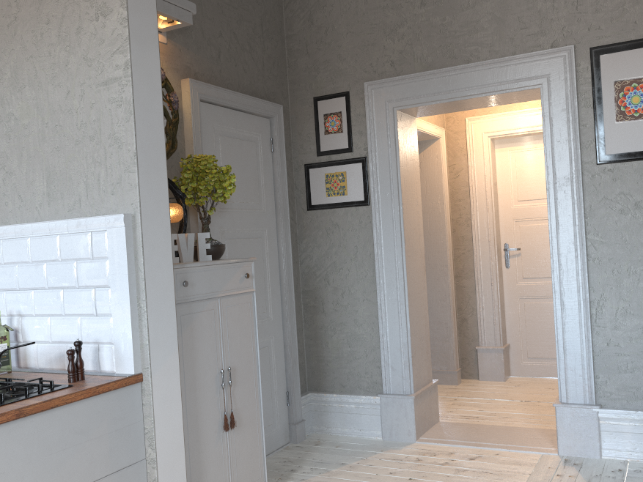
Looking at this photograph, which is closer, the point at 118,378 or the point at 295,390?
the point at 118,378

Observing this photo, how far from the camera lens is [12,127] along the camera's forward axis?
309 cm

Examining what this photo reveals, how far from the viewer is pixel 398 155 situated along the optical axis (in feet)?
14.0

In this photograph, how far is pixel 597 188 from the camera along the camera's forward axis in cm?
366

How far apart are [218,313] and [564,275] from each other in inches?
79.2

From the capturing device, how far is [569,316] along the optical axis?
3.74m

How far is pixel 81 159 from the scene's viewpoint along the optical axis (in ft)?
9.42

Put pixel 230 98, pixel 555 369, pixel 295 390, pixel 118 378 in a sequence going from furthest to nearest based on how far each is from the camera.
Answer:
pixel 555 369, pixel 295 390, pixel 230 98, pixel 118 378

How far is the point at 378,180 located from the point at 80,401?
2456mm

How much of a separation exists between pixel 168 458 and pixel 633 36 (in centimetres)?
325

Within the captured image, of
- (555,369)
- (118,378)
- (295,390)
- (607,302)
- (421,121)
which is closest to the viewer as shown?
(118,378)

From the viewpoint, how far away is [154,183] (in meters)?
2.80

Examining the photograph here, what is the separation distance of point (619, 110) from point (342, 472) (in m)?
2.61

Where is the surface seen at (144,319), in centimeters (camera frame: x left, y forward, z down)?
(73, 272, 32)

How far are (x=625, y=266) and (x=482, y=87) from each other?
1364 mm

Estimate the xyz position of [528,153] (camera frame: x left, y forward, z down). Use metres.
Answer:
(-1.86, 5.76, -0.79)

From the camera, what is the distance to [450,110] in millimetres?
4372

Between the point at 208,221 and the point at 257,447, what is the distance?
1.21 meters

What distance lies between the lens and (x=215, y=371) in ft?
10.3

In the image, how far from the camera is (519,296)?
5834mm

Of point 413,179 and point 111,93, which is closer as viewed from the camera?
point 111,93

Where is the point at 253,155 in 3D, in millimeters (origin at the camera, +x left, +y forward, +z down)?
(436, 4212, -549)

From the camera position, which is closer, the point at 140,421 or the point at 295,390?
the point at 140,421
